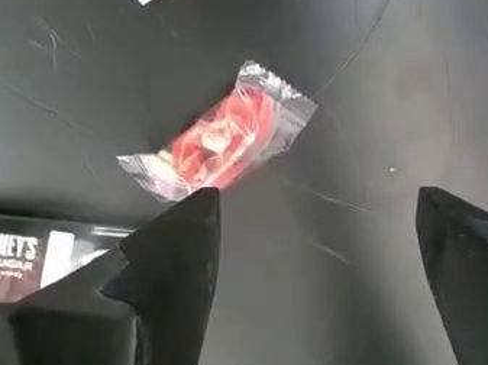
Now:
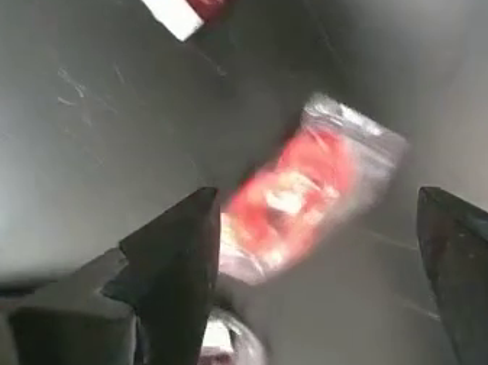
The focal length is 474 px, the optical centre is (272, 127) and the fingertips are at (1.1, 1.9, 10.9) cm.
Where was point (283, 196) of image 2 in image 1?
[215, 139]
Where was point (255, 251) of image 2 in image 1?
[190, 182]
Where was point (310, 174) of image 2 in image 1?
[238, 122]
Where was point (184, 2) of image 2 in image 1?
out of view
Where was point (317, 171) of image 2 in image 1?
[244, 120]
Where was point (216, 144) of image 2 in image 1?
[164, 94]
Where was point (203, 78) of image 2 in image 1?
[156, 38]
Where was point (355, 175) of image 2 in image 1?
[272, 127]
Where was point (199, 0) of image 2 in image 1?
out of view
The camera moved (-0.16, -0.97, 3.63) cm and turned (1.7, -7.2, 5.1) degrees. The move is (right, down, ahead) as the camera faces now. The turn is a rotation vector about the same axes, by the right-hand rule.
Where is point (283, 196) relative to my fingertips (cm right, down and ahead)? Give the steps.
Match in image 1: (215, 139)
Lens distortion: small
With the camera's turn undone = (215, 139) rotated by (-1.7, 7.2, -5.1) degrees = (277, 155)
Parallax in y = 155 - 196 = -41 px
Pixels from centre = 155 - 127 = 28 px
Depth = (focal length * move down - pixels from centre * move ahead) / parallax = (474 * (-0.97) - 28 * 3.63) / (-41) = (-459.78 - 101.64) / (-41) = -561.42 / (-41) = 13.7 cm
Right of the camera = (x - centre x) * depth / focal length = (283 - 272) * 13.7 / 474 = 0.3 cm
Down from the camera = (y - centre y) * depth / focal length = (196 - 127) * 13.7 / 474 = 2.0 cm
From the fingertips = (right, down, depth) - fingertips = (0.3, 2.0, 13.7) - (1.1, 1.9, 10.9) = (-0.8, 0.1, 2.8) cm
Is that point where the fingertips would close? no
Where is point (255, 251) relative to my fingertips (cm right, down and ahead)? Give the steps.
Match in image 1: (190, 182)
Lens distortion: small
With the camera's turn undone = (190, 182) rotated by (-1.7, 7.2, -5.1) degrees = (256, 200)
Parallax in y = 200 - 251 = -51 px
Pixels from centre = 200 - 127 = 73 px
Depth = (focal length * move down - pixels from centre * move ahead) / parallax = (474 * (-0.97) - 73 * 3.63) / (-51) = (-459.78 - 264.99) / (-51) = -724.77 / (-51) = 14.2 cm
Right of the camera = (x - centre x) * depth / focal length = (255 - 272) * 14.2 / 474 = -0.5 cm
Down from the camera = (y - centre y) * depth / focal length = (251 - 127) * 14.2 / 474 = 3.7 cm
From the fingertips = (right, down, depth) - fingertips = (-0.5, 3.7, 14.2) - (1.1, 1.9, 10.9) = (-1.6, 1.8, 3.3) cm
Is that point where the fingertips would close? no
